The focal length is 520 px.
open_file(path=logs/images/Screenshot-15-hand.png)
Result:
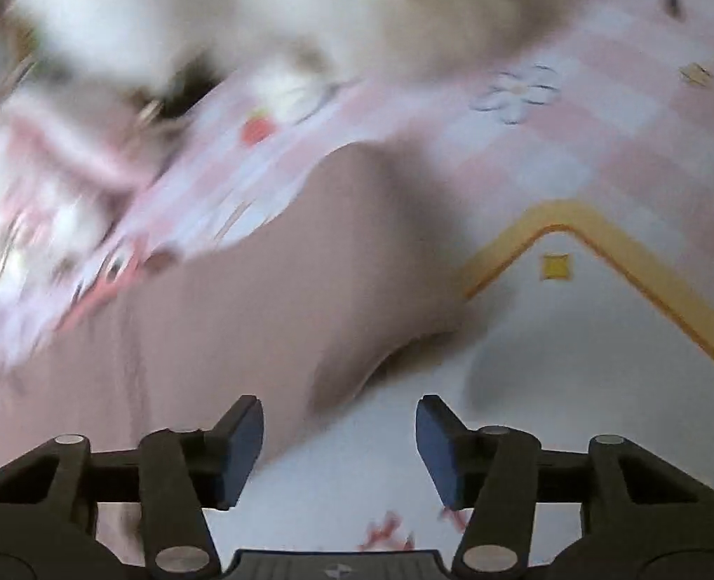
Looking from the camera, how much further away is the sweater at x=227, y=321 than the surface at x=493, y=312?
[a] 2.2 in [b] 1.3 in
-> a
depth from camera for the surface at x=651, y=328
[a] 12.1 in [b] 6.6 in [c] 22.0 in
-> b
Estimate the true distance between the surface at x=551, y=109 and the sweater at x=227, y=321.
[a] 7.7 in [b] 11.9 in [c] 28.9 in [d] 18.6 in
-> a
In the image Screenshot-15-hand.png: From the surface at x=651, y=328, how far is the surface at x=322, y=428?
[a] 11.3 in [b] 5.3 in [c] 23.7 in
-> b
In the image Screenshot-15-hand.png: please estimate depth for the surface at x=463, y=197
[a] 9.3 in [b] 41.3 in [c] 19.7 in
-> a
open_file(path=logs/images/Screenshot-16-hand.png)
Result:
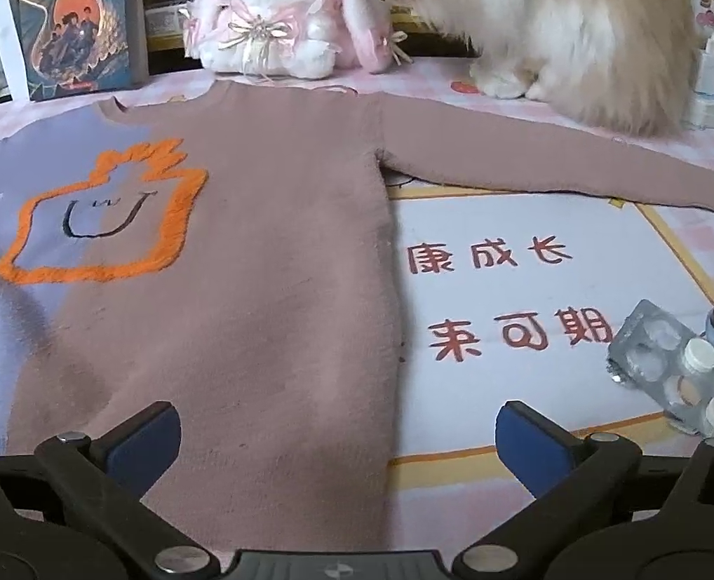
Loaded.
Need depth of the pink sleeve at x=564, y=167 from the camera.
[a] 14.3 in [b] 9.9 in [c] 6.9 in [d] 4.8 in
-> a
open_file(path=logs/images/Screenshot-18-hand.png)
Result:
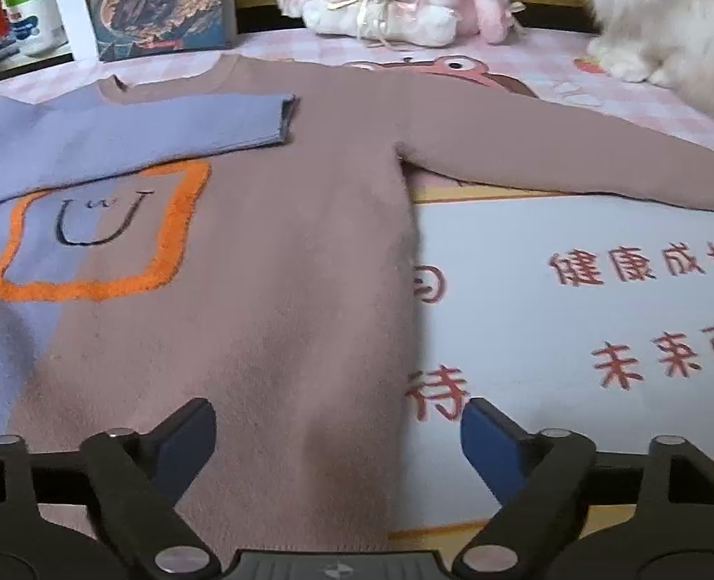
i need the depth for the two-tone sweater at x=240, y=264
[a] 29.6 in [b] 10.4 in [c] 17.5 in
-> b
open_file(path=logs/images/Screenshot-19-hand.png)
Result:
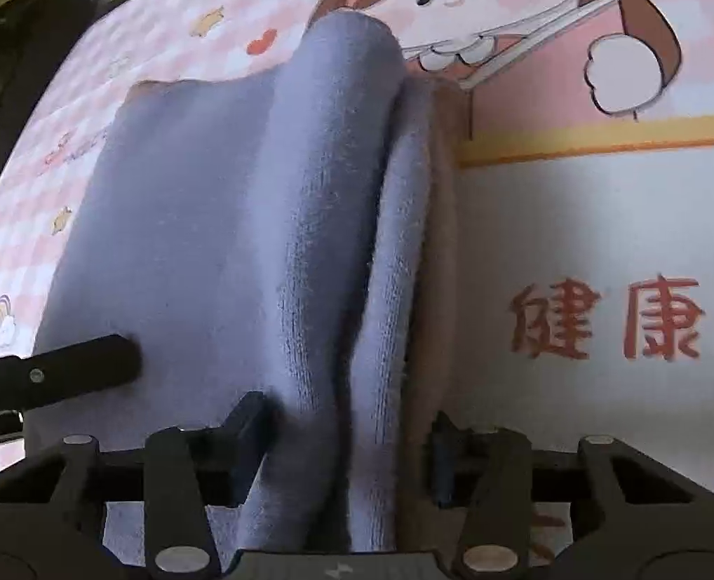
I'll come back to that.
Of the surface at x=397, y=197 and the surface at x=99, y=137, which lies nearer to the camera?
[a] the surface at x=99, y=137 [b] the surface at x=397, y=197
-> b
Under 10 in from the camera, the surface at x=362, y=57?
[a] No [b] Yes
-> b
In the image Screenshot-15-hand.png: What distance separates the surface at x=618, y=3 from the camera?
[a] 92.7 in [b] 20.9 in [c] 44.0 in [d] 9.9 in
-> d
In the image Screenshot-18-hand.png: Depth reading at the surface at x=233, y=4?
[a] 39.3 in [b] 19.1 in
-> b
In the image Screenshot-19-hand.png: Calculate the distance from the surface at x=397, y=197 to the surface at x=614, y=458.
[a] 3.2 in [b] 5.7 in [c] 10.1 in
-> a
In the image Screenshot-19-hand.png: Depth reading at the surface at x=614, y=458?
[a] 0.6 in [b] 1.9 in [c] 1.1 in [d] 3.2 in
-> d
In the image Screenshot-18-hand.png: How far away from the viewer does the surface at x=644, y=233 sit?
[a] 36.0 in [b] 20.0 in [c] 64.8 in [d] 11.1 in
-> d
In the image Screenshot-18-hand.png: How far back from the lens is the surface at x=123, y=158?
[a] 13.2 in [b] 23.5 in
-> a
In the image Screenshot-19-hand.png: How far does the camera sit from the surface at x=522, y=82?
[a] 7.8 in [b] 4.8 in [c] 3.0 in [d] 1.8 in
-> a
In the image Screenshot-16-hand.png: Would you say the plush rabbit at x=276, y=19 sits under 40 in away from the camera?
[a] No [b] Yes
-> b
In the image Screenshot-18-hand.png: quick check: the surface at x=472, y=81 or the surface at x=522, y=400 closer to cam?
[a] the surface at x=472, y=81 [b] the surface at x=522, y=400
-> b
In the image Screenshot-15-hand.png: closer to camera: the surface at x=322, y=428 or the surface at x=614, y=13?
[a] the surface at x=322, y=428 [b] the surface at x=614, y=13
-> a
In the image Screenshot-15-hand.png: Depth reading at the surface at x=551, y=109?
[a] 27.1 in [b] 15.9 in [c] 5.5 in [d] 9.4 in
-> d
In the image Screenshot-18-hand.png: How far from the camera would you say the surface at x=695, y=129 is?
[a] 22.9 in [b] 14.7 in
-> b
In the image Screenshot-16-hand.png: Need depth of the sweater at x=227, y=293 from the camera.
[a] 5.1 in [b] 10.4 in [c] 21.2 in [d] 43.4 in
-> b
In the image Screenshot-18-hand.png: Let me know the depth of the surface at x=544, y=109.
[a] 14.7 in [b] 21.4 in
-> a
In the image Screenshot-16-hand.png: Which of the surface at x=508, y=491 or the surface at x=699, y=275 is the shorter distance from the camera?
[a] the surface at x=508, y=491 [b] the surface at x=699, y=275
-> a
